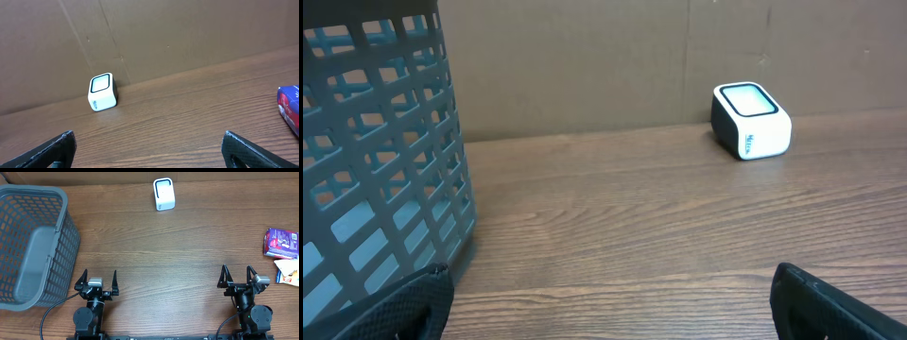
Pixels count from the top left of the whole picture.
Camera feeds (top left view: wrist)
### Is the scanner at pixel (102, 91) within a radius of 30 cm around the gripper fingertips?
No.

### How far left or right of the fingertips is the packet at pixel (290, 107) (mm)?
For the packet at pixel (290, 107): 228 mm to the right.

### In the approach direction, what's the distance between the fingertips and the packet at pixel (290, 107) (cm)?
Around 13.4 cm forward.

